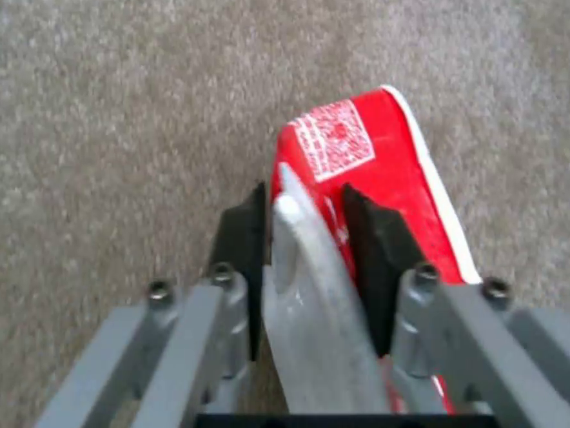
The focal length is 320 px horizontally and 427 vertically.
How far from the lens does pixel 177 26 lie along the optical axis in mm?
155

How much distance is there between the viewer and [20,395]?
0.352 feet

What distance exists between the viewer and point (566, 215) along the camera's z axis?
0.621 feet

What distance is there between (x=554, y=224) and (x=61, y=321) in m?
0.253

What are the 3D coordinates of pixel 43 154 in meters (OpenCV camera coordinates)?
(-0.101, -0.019, 0.127)

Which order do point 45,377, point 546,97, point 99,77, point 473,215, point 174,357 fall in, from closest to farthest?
1. point 174,357
2. point 45,377
3. point 99,77
4. point 473,215
5. point 546,97

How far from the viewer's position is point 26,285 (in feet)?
0.377

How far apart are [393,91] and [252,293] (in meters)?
0.100

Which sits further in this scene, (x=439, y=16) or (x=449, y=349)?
(x=439, y=16)

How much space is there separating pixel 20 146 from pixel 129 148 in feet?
0.138

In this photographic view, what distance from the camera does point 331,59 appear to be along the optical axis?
174 millimetres

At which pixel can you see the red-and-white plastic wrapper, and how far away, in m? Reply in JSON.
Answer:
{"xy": [380, 158], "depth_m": 0.135}

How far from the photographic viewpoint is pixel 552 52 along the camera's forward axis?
221 millimetres

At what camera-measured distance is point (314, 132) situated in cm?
13.4

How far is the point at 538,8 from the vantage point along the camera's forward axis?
22.9 centimetres

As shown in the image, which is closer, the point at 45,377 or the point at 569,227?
the point at 45,377

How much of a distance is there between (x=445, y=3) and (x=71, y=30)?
8.65 inches

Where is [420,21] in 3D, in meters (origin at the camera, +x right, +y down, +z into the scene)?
(0.085, -0.091, 0.198)
